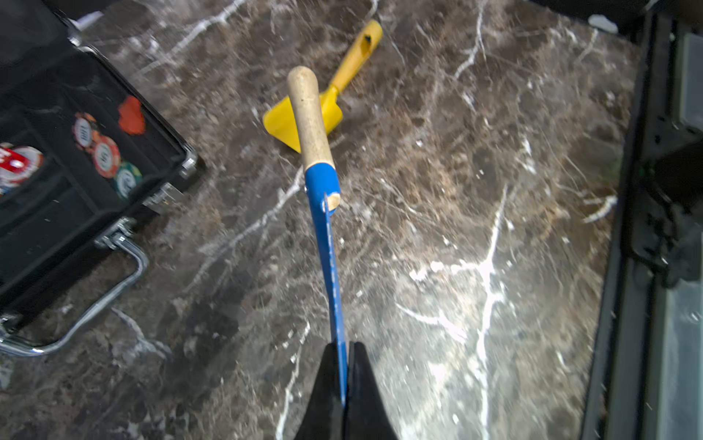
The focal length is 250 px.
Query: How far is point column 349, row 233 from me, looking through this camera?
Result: 0.262 m
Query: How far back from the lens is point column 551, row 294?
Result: 0.248 m
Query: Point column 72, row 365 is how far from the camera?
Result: 0.214 m
